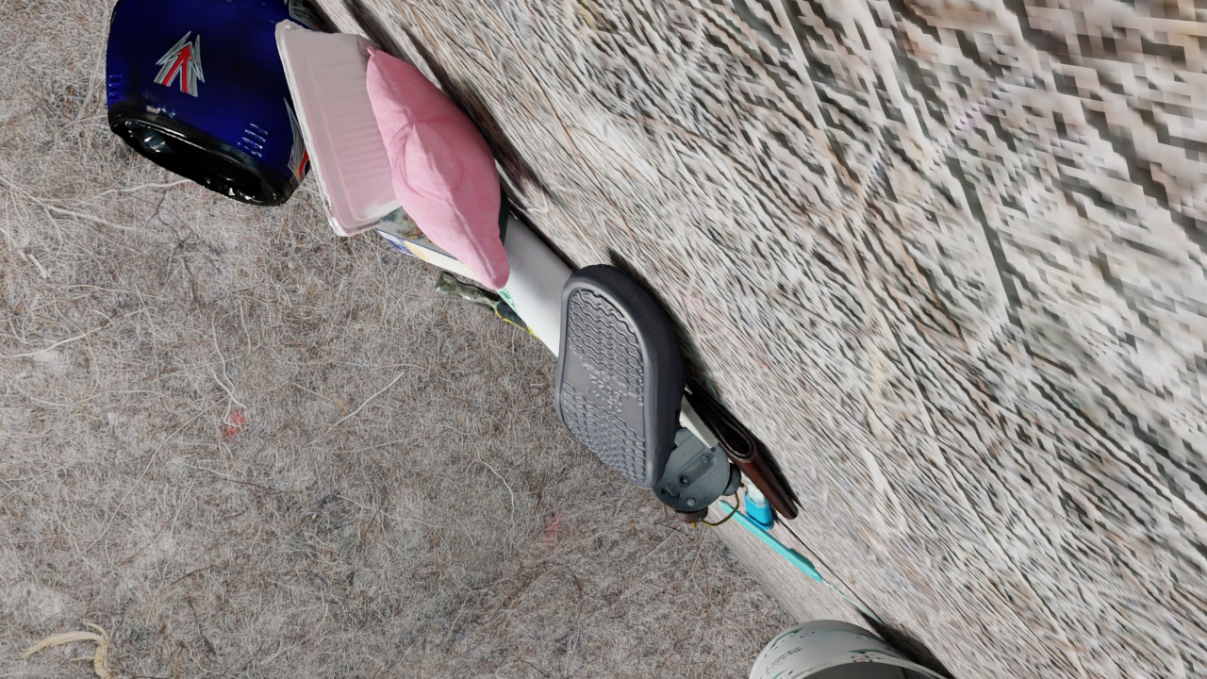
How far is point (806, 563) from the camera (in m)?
0.90
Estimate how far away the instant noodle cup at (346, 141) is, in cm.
73.7
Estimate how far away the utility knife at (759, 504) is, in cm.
89.4
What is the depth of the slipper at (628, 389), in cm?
66.6
